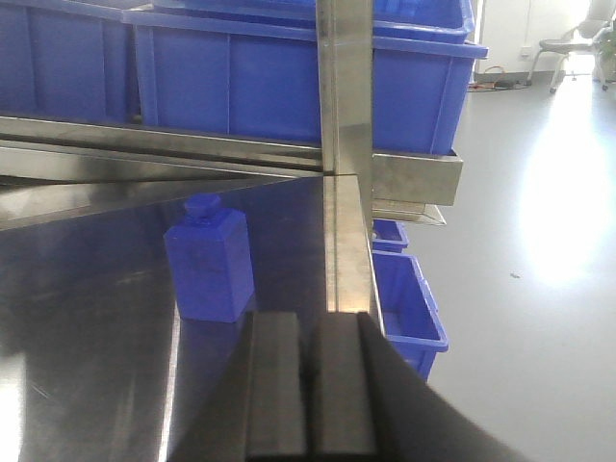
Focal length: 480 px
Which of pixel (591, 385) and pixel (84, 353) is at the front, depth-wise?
pixel (84, 353)
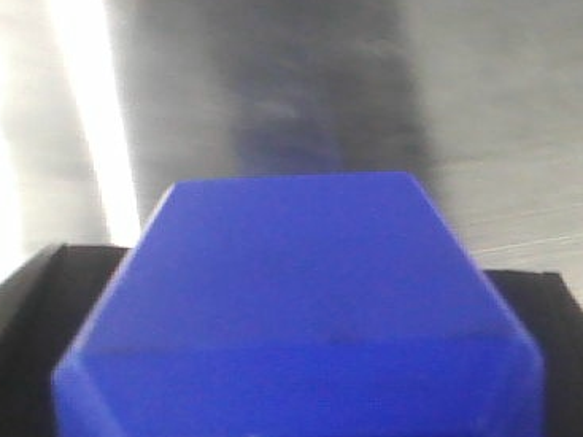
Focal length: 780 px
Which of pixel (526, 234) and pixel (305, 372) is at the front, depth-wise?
pixel (305, 372)
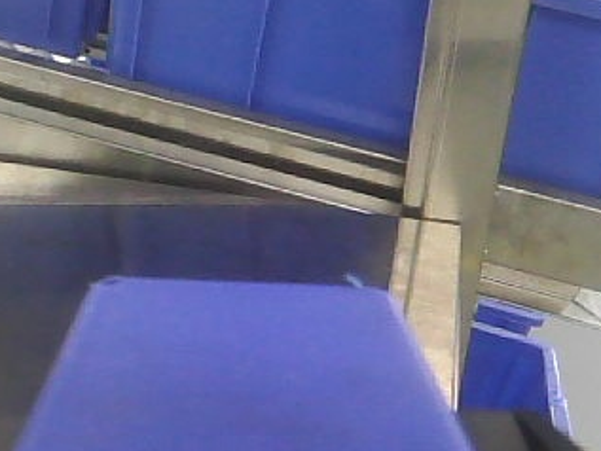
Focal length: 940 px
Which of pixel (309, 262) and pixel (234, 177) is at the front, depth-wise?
pixel (309, 262)
